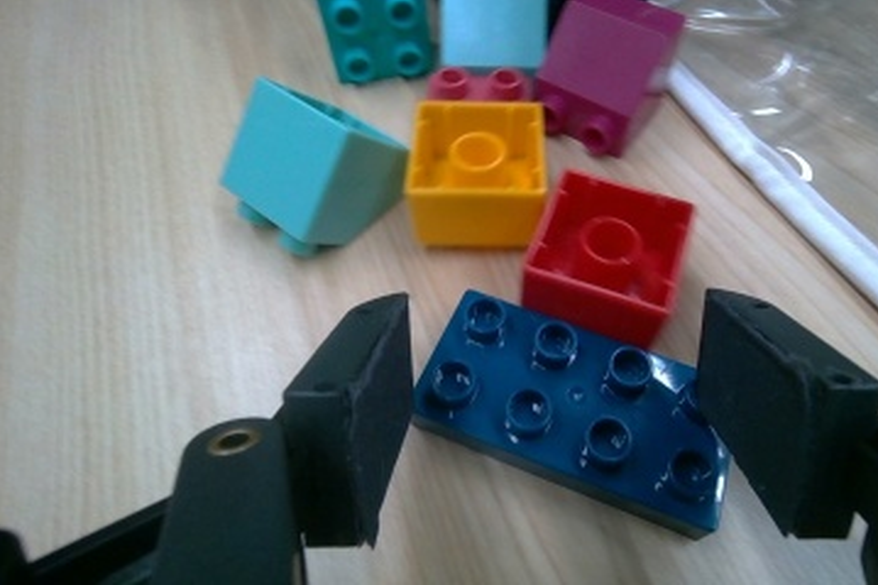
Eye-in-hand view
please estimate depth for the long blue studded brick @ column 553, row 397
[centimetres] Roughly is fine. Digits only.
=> 11
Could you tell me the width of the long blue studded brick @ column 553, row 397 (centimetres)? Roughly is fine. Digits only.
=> 3
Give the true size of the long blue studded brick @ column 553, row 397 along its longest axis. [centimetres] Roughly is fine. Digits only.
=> 6
